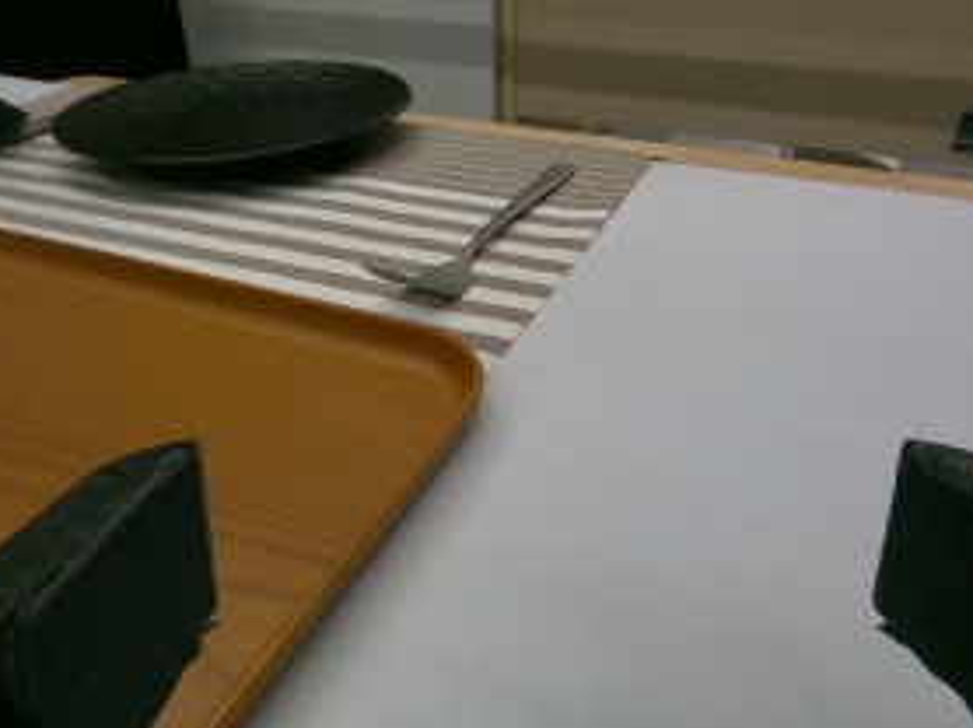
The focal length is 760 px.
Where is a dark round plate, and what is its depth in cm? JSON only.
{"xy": [250, 113], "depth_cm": 48.6}
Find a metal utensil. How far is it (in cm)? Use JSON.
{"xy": [446, 278], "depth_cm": 31.3}
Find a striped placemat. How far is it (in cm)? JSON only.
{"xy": [386, 204], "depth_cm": 37.9}
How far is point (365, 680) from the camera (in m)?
0.166
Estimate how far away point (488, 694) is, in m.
0.163
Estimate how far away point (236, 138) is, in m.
0.449
